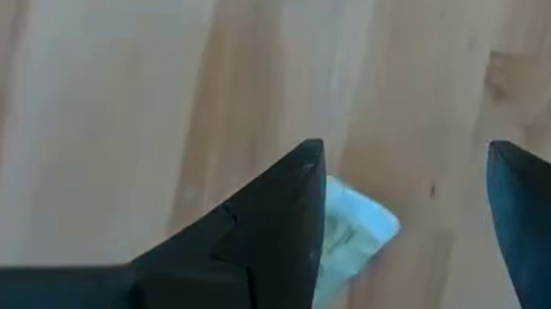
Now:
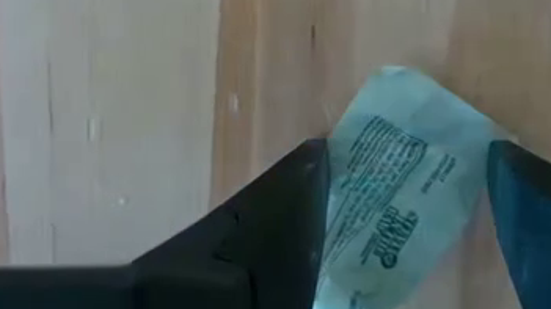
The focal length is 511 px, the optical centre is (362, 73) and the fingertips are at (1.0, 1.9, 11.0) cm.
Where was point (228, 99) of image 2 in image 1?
[185, 188]
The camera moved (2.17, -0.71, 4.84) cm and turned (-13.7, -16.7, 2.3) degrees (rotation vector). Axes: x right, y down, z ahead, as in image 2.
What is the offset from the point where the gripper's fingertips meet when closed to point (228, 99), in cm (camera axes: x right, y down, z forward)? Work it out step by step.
Match in image 1: (185, 188)
Lens distortion: small
Without the rotation = (185, 188) rotated by (13.7, 16.7, -2.3) degrees = (345, 64)
Parallax in x = 345 - 228 = 117 px
Pixels from centre = 345 - 362 = -17 px
Depth = (focal length * move right - pixels from centre * move ahead) / parallax = (511 * 2.17 - (-17) * 4.84) / 117 = (1108.87 - (-82.28)) / 117 = 1191.15 / 117 = 10.2 cm
Right of the camera = (x - centre x) * depth / focal length = (228 - 362) * 10.2 / 511 = -2.7 cm
Down from the camera = (y - centre y) * depth / focal length = (99 - 73) * 10.2 / 511 = 0.5 cm
Offset = (right, down, depth) - fingertips = (-2.7, 0.5, 10.2) - (1.0, 1.9, 11.0) = (-3.7, -1.4, -0.8) cm
If I closed now, would that point be between the fingertips? maybe
